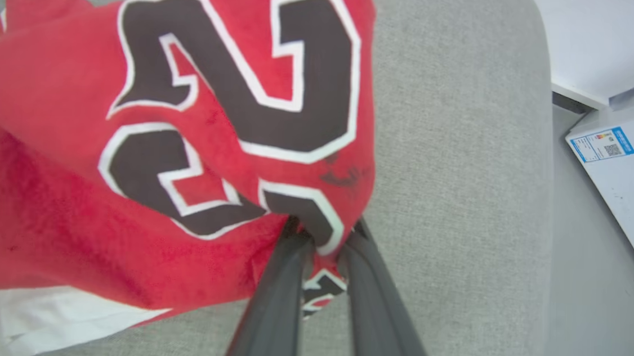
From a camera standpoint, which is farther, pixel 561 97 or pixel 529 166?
pixel 561 97

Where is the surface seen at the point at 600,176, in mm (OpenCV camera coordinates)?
(703, -3, 643)

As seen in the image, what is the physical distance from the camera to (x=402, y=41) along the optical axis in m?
0.205

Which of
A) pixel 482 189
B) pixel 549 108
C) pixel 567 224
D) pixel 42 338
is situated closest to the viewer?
pixel 42 338

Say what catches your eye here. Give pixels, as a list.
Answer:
- garment (48, 222)

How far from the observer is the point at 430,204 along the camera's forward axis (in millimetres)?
186

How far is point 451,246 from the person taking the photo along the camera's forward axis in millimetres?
184

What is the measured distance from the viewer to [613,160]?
0.601 m

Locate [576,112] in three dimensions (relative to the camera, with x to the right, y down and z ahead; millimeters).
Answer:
(695, -177, 703)

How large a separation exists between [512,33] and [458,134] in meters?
0.129

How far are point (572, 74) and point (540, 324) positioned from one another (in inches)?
26.57

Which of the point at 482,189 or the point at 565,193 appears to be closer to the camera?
the point at 482,189

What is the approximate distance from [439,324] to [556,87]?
734 millimetres

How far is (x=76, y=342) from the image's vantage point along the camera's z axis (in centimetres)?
13.4

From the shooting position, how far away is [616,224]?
0.681 metres

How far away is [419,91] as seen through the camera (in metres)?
0.200

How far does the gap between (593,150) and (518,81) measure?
63.4cm

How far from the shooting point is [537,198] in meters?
0.210
